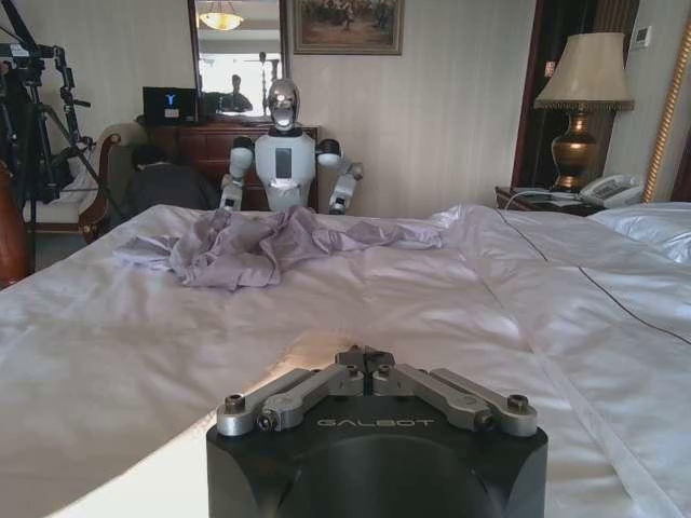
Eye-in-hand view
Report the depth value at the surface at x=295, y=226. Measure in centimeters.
Roughly 122.9 centimeters from the viewpoint.
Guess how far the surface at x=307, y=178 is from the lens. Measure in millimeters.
2012 millimeters from the camera.
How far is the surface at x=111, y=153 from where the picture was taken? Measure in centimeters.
Depth: 263.2 centimeters.
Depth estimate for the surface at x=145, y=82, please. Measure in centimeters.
Roughly 318.5 centimeters from the viewpoint.
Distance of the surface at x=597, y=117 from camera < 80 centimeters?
no
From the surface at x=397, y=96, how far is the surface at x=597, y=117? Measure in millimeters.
Roughly 1542 millimeters.
